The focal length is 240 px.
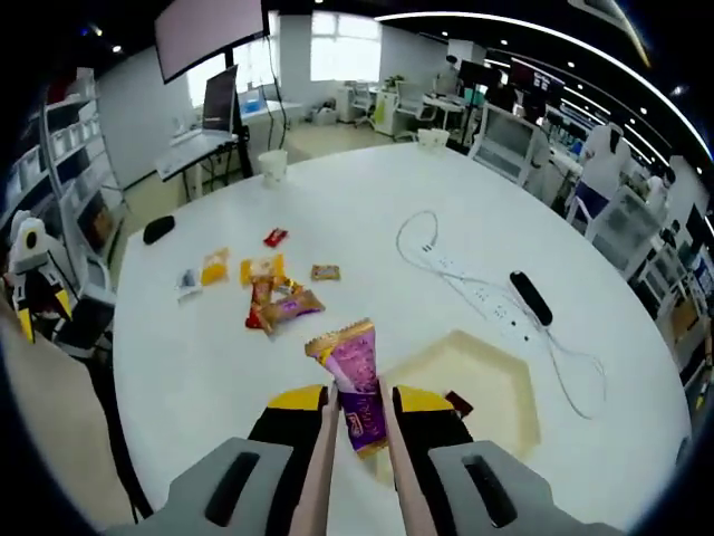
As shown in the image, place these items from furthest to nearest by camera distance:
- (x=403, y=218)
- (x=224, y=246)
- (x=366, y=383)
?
1. (x=403, y=218)
2. (x=224, y=246)
3. (x=366, y=383)

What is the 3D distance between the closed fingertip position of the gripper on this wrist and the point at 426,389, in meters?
0.15

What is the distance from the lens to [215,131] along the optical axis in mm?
584

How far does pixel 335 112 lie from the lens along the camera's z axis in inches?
149.90

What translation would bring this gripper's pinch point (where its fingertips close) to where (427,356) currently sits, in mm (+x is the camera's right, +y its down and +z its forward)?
(68, 39, 133)

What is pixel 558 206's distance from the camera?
171.8cm

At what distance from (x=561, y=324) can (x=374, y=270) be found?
0.36 metres

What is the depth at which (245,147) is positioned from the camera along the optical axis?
2.389 feet

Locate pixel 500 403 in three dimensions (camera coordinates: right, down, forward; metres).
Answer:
(0.174, 0.158, 0.227)

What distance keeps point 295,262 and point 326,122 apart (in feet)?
15.25

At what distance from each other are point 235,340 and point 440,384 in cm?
26.5

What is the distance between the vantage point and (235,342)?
27.4cm

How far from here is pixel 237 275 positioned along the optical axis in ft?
1.14

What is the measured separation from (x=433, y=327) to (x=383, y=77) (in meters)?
5.66

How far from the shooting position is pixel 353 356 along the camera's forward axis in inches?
5.02

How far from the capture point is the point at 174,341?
0.26 meters

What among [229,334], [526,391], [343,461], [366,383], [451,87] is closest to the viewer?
[366,383]

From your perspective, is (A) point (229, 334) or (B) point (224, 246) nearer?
(A) point (229, 334)

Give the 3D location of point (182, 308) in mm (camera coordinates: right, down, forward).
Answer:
(-284, 51, 297)

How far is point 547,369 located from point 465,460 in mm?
342

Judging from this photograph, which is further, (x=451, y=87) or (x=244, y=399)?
(x=451, y=87)

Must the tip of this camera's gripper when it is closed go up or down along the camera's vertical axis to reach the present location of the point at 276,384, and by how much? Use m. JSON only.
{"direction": "down", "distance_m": 0.071}

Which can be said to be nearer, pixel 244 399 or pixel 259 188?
pixel 244 399

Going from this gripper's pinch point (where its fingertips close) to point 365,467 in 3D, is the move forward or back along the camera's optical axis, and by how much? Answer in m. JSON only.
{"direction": "forward", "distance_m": 0.061}

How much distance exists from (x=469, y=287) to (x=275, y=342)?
302 millimetres

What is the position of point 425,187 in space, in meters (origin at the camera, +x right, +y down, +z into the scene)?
(0.170, -0.236, 0.575)

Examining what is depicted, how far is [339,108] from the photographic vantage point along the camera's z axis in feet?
12.33
